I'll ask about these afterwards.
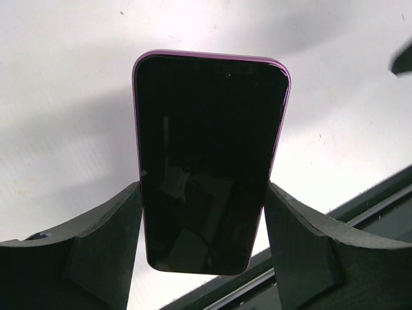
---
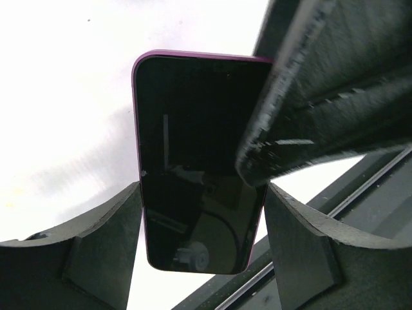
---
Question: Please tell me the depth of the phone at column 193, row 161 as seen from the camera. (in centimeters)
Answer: 13.2 centimeters.

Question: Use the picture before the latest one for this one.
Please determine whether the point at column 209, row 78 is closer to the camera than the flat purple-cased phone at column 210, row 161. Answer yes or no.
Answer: Yes.

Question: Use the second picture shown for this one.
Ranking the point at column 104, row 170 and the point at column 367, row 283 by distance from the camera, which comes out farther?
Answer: The point at column 104, row 170.

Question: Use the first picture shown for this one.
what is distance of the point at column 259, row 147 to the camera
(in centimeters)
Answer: 12.9 centimeters.

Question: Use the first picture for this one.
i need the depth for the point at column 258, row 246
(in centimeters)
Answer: 24.8 centimeters.

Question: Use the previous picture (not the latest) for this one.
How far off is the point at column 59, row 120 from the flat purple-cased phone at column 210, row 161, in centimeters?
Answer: 12.3 centimeters.

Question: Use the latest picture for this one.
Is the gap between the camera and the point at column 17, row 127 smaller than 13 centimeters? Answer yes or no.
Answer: No.

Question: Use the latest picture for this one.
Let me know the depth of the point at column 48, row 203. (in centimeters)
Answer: 18.3 centimeters.

